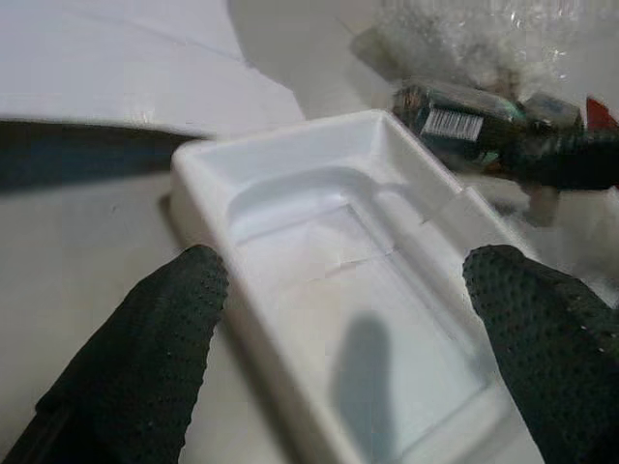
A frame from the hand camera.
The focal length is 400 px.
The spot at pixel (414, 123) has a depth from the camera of 0.197 m.
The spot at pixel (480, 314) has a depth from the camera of 0.095 m.
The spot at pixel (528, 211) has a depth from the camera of 0.199 m.
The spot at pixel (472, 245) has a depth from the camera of 0.153 m.
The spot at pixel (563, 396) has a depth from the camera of 0.066 m.
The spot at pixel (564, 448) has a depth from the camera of 0.065 m.
